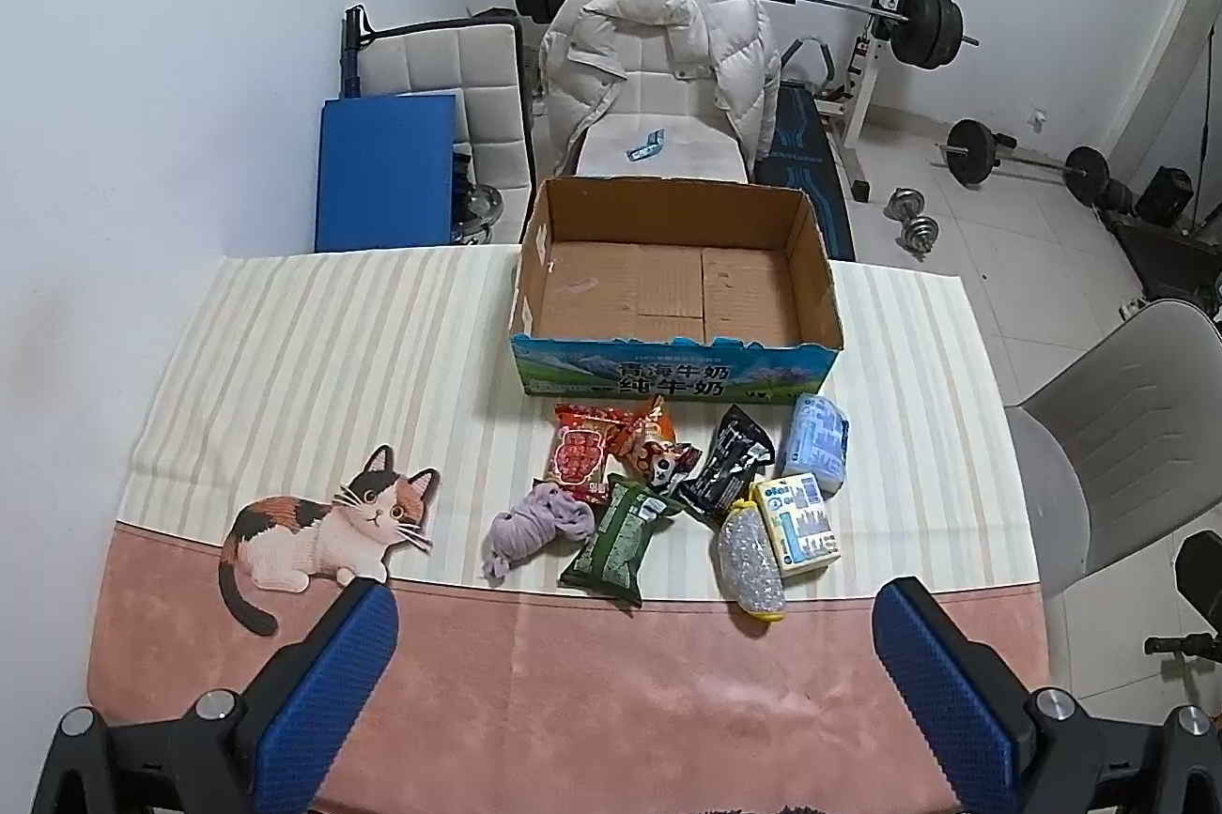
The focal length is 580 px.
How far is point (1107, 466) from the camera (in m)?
0.796
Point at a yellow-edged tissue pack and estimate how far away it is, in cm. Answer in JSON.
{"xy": [797, 524], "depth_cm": 50.7}
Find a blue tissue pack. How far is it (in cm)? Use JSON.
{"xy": [816, 444], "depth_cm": 55.5}
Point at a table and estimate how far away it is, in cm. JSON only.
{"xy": [631, 705], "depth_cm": 46.2}
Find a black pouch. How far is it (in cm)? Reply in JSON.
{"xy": [727, 475], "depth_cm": 55.2}
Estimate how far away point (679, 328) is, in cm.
65.9
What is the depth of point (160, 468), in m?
0.546
